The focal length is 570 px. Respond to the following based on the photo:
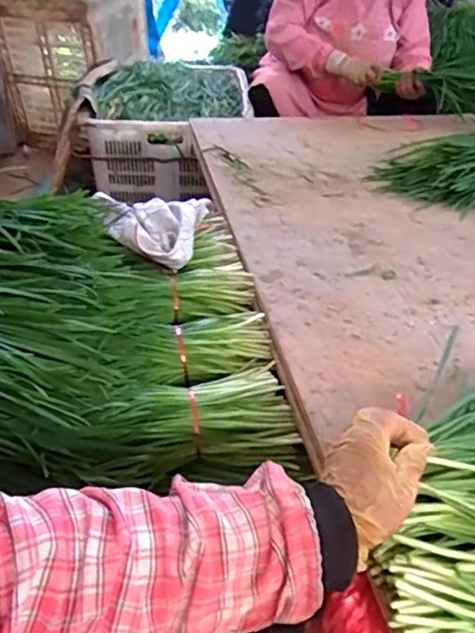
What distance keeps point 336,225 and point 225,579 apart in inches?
28.53

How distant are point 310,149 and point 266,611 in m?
1.09

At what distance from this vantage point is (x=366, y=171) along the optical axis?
3.944ft

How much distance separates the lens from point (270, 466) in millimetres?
408

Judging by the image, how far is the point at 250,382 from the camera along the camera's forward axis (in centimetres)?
68.1

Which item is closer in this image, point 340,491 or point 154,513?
point 154,513

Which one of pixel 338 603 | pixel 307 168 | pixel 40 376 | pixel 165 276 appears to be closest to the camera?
pixel 338 603

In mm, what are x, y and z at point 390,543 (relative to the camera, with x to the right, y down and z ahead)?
(117, 173, 447)

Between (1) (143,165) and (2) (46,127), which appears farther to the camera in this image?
(2) (46,127)

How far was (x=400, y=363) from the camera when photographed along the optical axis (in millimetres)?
702

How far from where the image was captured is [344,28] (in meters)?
1.57

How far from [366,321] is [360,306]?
0.03 meters

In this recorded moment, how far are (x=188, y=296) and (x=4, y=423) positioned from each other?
1.020 ft

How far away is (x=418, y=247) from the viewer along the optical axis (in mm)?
932

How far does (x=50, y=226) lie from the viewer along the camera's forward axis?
2.616 feet

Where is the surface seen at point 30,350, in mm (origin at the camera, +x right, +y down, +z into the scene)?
(-237, 39, 651)

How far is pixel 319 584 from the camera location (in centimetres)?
37.4

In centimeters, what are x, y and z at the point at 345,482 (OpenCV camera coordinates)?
(7.6, 11.6, 40.8)

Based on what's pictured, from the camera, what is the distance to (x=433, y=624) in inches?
16.88

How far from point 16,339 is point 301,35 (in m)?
1.29

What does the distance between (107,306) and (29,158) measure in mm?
1690

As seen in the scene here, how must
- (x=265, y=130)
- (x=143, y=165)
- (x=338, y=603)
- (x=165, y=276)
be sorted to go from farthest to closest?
(x=143, y=165) > (x=265, y=130) > (x=165, y=276) > (x=338, y=603)

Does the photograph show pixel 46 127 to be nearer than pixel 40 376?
No
